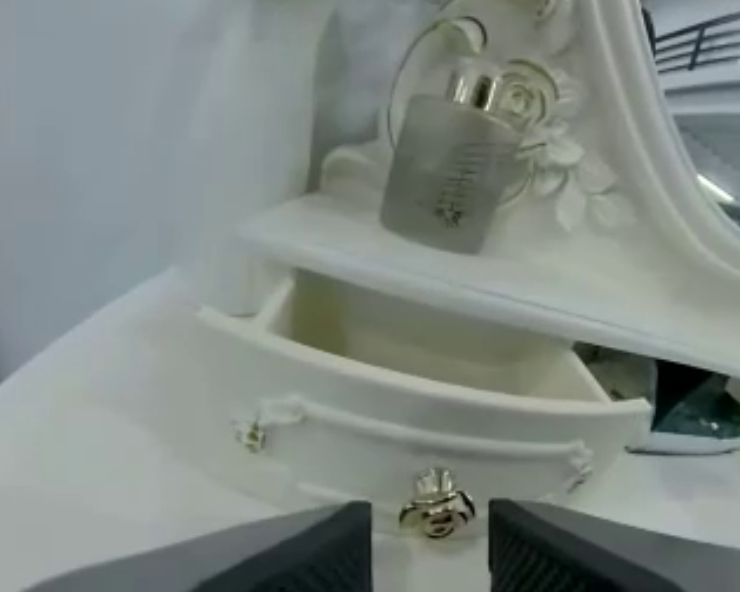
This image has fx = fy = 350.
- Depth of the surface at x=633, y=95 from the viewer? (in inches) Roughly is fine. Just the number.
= 8
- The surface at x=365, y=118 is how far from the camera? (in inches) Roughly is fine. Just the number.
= 11
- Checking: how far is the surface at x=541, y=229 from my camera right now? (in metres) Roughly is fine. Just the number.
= 0.26
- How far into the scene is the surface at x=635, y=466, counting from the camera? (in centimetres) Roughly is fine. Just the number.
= 18
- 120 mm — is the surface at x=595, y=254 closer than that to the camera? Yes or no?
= no
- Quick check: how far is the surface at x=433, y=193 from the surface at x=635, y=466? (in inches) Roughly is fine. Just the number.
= 9
